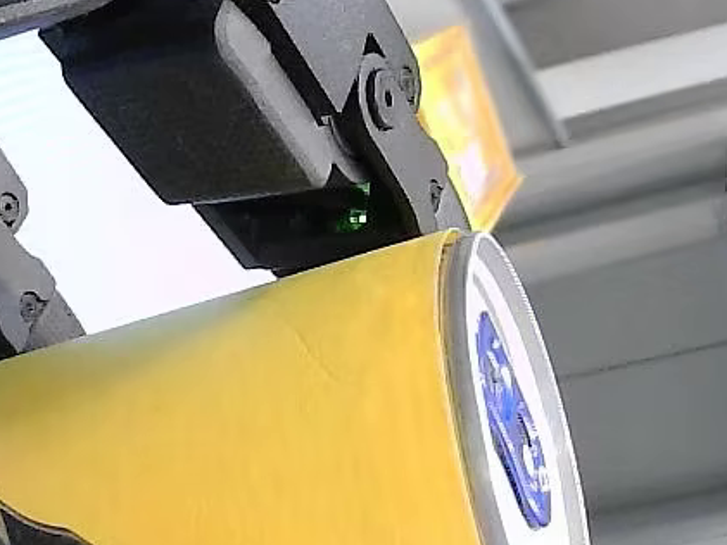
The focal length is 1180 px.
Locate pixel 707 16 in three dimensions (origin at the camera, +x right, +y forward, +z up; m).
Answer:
(0.799, 2.517, 0.598)

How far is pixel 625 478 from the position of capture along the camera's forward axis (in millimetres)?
2479

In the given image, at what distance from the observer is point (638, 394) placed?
2.43 metres

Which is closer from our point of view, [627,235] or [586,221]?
[627,235]

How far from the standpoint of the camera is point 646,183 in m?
2.33

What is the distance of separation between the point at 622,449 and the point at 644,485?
10.0 centimetres

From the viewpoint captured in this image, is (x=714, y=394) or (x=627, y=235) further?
(x=714, y=394)

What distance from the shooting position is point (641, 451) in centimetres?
245.5

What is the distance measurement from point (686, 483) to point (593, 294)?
473 mm

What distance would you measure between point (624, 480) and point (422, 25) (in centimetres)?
106.9

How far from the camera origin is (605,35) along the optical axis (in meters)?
2.60

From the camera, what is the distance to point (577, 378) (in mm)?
2463

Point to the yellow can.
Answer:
[258,463]

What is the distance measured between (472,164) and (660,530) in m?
1.11

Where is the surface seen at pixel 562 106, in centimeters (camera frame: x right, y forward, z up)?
(46.3, 265.9, 38.9)

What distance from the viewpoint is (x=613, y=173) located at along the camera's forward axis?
234.1cm

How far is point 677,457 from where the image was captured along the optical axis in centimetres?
243.1

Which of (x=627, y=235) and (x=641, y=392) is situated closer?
(x=627, y=235)
